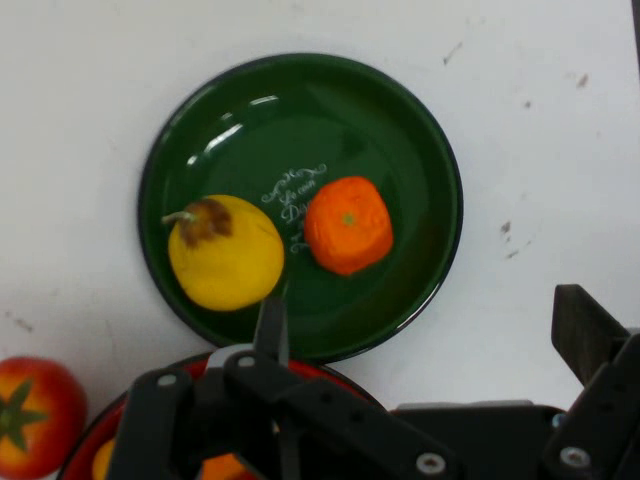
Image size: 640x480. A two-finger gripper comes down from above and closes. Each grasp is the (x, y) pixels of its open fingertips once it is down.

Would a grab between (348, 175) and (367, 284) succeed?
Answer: Yes

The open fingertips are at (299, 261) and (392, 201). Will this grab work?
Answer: Yes

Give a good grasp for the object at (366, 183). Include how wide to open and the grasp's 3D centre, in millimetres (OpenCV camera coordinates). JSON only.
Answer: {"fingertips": [[288, 226], [407, 235]], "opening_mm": 83, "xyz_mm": [19, -6, 419]}

